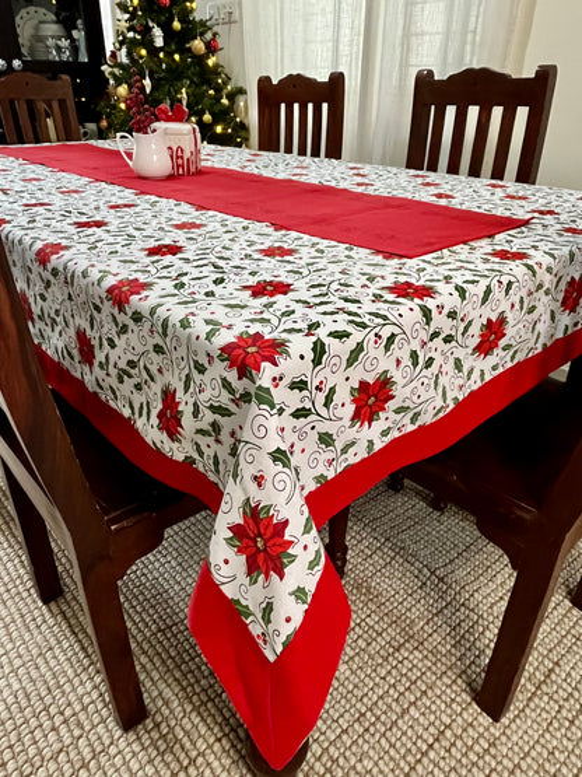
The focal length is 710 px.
The estimated depth of the chair leg seen at column 519, row 632 from the camera is 1262 mm.
The real-world distance between the spot at pixel column 128, row 534 and the chair leg seen at column 519, row 632 is approximately 708 mm.
Of the two, the spot at pixel column 16, row 345 and the spot at pixel column 372, row 661, the farther is the spot at pixel column 372, row 661.
In the depth comparison of the spot at pixel column 6, row 340 and the spot at pixel column 128, row 534, the closer one is the spot at pixel column 6, row 340.
The actual distance between the spot at pixel column 16, row 345 and the spot at pixel column 372, row 661 is close to 1047 mm.
